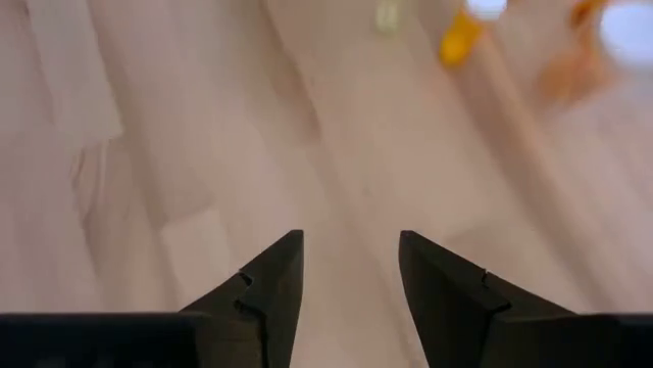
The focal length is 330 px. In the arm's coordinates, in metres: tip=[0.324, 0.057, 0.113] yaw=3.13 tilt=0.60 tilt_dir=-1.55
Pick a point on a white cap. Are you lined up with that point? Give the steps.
White cap: at (626, 19)
Spot straight below the gripper: (344, 255)
Gap right in the image ~ 0.167 m
Gap up in the image ~ 0.134 m
Image right, in the arm's axes = (cos(yaw), sin(yaw)) = (cos(3.13), sin(3.13)) = (-1.000, 0.012)
Image up, in the arm's axes = (-sin(yaw), cos(yaw)) = (-0.012, -1.000)
Move = gap right * image right + gap up * image up = 0.167 * (-1.000, 0.012) + 0.134 * (-0.012, -1.000) = (-0.169, -0.132) m
New position = tip + move = (0.324, 0.057) + (-0.169, -0.132) = (0.155, -0.075) m
Length of the move = sqrt((-0.169)**2 + (-0.132)**2) = 0.214 m
Lined up (within 0.02 m)? 0.214 >= 0.02, so no
